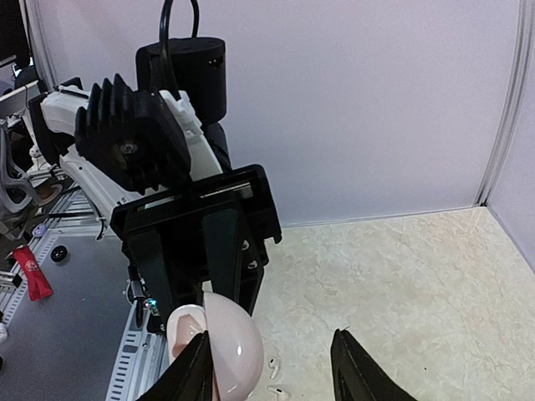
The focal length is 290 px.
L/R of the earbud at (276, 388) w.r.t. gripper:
Right.
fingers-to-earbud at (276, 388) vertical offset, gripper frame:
12.1 in down.
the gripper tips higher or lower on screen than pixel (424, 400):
Higher.
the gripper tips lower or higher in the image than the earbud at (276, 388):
Higher.
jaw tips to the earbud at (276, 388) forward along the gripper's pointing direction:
5.6 in.
